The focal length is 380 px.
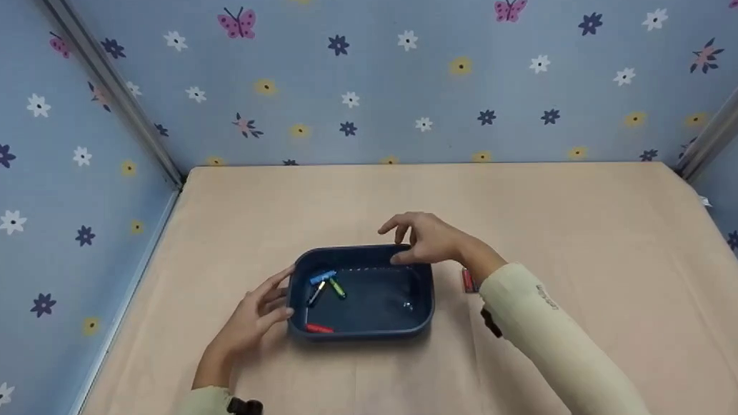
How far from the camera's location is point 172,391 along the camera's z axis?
0.611 m

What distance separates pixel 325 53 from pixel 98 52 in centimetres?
40.1

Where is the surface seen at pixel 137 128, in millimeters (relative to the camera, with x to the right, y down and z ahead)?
(-478, -163, 810)

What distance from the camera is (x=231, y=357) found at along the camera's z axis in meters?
0.567

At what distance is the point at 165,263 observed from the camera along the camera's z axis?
2.508ft

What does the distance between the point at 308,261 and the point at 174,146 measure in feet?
1.446

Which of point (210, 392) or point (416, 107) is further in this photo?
point (416, 107)

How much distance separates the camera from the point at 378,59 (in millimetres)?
707

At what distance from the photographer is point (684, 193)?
2.489 ft

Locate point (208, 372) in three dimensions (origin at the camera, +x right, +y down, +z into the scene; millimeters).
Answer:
(-226, 234, 538)

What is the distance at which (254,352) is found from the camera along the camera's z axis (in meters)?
0.643

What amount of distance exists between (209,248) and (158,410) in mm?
295

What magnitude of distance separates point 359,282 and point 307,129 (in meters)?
0.357

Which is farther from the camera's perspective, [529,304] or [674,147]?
[674,147]

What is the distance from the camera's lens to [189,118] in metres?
0.834

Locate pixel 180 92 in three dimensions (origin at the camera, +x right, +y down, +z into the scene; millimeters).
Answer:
(-378, -231, 785)

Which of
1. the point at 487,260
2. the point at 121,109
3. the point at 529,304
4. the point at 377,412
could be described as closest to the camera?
the point at 529,304

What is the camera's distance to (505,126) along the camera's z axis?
79.8 cm

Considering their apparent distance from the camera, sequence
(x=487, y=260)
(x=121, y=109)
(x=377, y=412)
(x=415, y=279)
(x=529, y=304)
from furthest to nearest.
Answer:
(x=121, y=109), (x=415, y=279), (x=377, y=412), (x=487, y=260), (x=529, y=304)

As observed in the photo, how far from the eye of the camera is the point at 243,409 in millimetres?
540

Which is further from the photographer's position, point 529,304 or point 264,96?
point 264,96

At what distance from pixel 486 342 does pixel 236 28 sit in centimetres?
69.2

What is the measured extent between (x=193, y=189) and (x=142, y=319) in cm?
30.5
